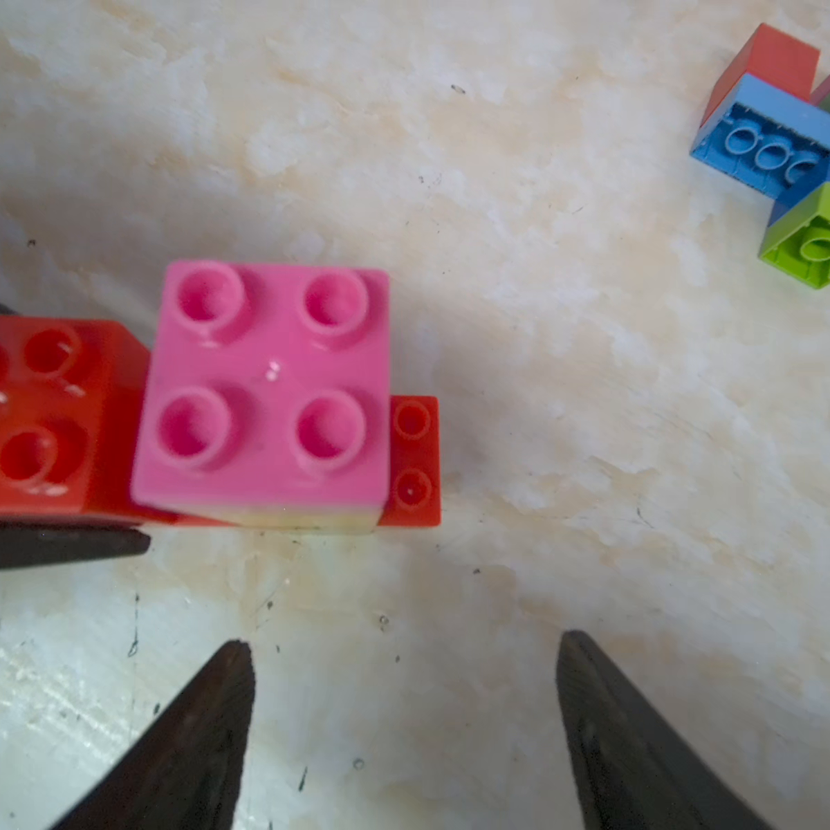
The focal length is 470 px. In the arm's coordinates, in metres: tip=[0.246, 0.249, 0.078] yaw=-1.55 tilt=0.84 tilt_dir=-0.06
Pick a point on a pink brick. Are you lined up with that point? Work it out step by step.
Pink brick: at (261, 389)
Where the gripper would land if lowered straight down: (389, 636)
Error right in the picture ~ -0.025 m
Error up in the picture ~ 0.037 m
Picture right, in the arm's axes = (cos(yaw), sin(yaw)) = (cos(-1.55), sin(-1.55)) = (0.021, -1.000)
Picture up, in the arm's axes = (-sin(yaw), cos(yaw)) = (1.000, 0.021)
Move = error right * picture right + error up * picture up = -0.025 * (0.021, -1.000) + 0.037 * (1.000, 0.021) = (0.036, 0.026) m
New position = tip + move = (0.246, 0.249) + (0.036, 0.026) = (0.282, 0.275) m
Length of the move = sqrt(0.036**2 + 0.026**2) = 0.044 m
Lined up (within 0.02 m)? 0.044 >= 0.02, so no
